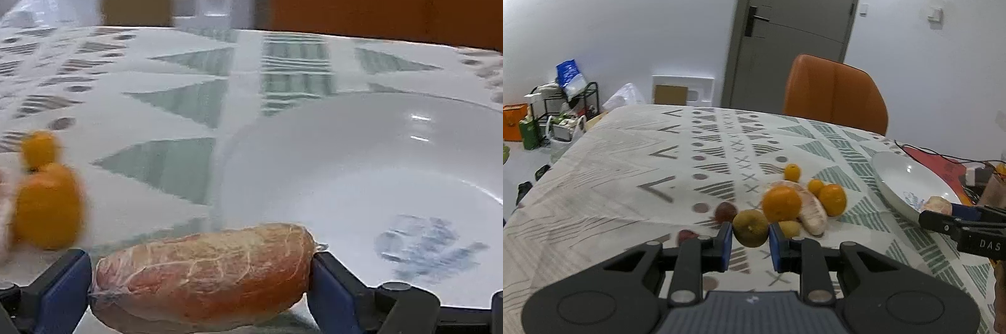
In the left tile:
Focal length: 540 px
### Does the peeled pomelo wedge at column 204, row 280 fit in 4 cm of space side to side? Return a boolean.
true

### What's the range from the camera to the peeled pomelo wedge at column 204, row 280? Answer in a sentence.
I'd say 11.9 cm.

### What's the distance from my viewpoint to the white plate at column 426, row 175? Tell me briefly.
29.7 cm or so.

